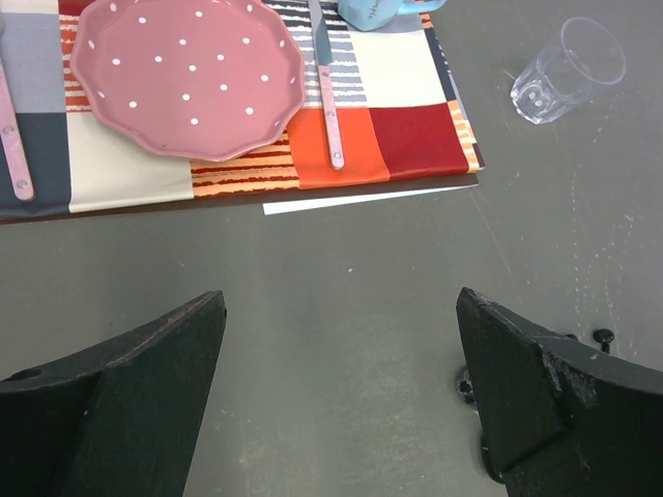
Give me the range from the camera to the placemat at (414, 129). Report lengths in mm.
It's about 426 mm away.
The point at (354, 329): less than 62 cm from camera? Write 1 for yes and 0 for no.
1
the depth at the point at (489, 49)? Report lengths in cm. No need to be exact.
The depth is 50 cm.
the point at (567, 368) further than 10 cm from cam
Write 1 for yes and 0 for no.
0
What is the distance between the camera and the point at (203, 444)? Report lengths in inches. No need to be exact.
The depth is 12 in.
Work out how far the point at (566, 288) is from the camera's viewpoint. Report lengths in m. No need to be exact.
Its depth is about 0.43 m.
